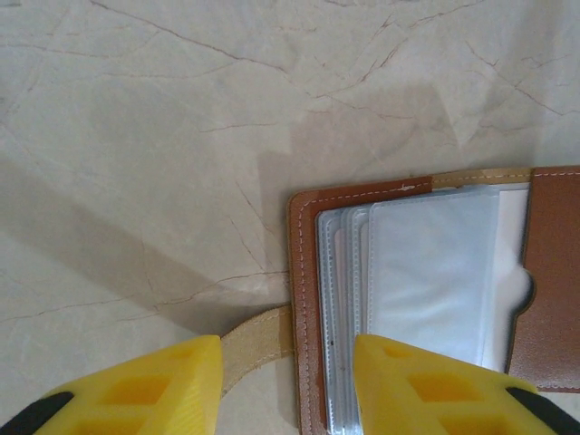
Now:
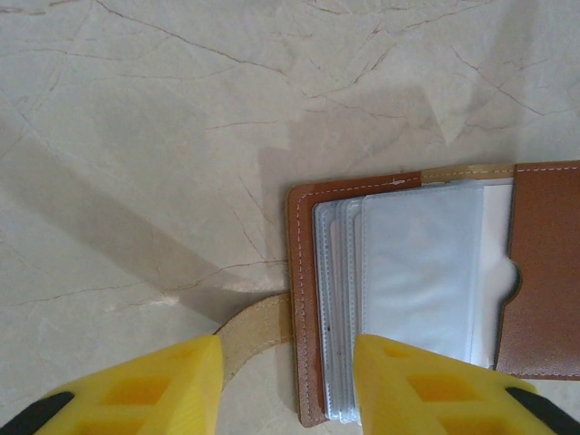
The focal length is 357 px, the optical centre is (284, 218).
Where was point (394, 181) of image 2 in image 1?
[403, 187]
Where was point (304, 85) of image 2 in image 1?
[307, 84]
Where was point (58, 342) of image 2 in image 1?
[43, 360]
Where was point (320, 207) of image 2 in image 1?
[324, 215]
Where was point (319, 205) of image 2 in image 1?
[323, 213]
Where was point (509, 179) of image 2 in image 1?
[525, 184]
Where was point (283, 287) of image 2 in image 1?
[283, 300]
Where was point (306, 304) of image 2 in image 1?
[308, 318]
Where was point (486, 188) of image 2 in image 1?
[501, 193]
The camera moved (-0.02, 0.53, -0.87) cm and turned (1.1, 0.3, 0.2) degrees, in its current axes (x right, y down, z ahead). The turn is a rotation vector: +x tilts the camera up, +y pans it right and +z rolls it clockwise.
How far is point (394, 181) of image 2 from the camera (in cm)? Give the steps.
Same point in image 1: (403, 187)
Lens distortion: small
With the camera's turn undone = (403, 187) rotated by (-1.1, -0.3, -0.2) degrees = (401, 194)
Shift in y = 194 - 181 = 13 px
Pixels from centre = 194 - 218 = -24 px
Depth = (focal length × move down - pixels from centre × move ahead) / shift = (357 × 0.53 - (-24) × (-0.87)) / 13 = (189.21 - 20.88) / 13 = 168.33 / 13 = 12.9 cm
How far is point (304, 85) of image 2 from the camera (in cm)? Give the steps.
Same point in image 1: (307, 84)
Lens distortion: small
With the camera's turn undone = (307, 84) rotated by (-1.1, -0.3, -0.2) degrees = (305, 92)
Shift in y = 92 - 85 = 7 px, too small to triangulate
Depth by eye ≈ 12.3 cm
